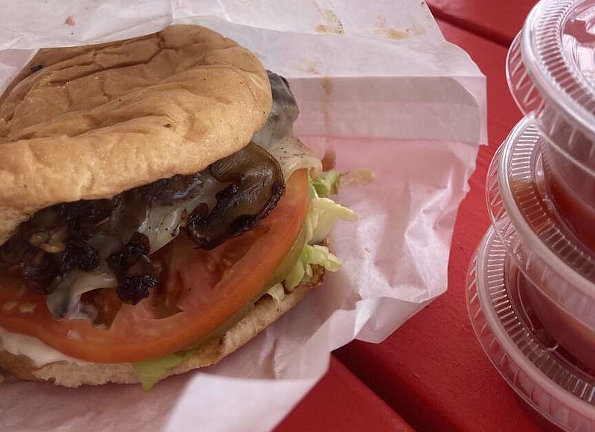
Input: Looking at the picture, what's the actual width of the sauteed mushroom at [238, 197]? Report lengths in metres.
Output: It measures about 0.023 metres.
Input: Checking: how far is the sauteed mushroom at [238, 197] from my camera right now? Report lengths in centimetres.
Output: Roughly 31.7 centimetres.
